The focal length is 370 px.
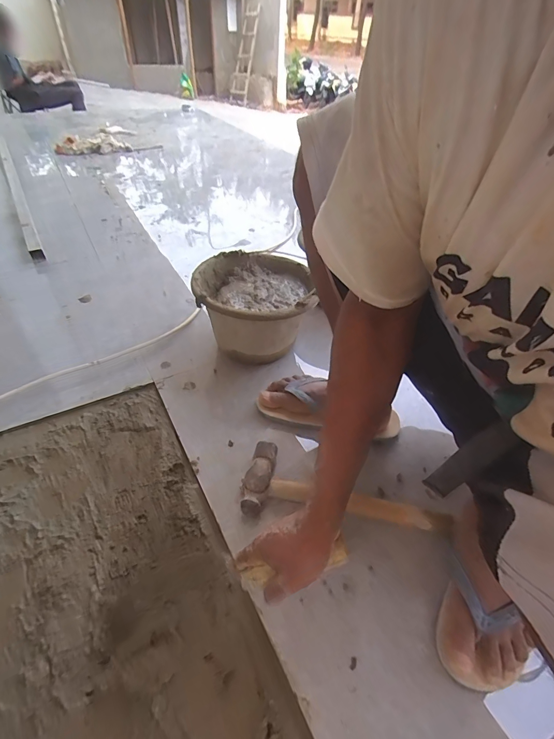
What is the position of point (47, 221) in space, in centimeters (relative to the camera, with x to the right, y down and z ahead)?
(-79.3, -51.0, 127.4)

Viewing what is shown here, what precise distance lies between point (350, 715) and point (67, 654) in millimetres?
321

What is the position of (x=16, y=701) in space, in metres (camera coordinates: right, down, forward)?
(-0.274, 0.349, 0.388)

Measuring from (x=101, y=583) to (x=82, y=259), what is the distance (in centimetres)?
91.9

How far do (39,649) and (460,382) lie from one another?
60.6 centimetres

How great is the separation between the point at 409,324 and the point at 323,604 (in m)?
0.36

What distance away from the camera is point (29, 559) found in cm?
48.9

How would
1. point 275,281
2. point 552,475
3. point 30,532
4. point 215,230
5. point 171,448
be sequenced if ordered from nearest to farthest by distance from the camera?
point 552,475 < point 30,532 < point 171,448 < point 275,281 < point 215,230

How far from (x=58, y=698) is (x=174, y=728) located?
0.424 feet

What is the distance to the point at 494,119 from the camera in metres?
0.17

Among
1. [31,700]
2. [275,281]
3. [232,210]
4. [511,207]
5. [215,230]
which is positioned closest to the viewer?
[511,207]

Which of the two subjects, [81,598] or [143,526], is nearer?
[81,598]

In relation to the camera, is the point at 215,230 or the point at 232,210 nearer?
the point at 215,230

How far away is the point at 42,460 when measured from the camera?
60.1 centimetres

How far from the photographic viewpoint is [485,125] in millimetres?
171

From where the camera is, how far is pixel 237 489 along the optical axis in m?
0.57

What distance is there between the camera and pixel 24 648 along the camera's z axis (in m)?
0.42

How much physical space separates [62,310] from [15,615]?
0.67 m

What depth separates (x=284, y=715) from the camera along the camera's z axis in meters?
0.39

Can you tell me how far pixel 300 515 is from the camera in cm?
39.8

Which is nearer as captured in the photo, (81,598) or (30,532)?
(81,598)

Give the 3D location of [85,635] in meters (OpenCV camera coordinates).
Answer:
(-0.225, 0.312, 0.433)

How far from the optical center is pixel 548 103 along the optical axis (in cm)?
15.3
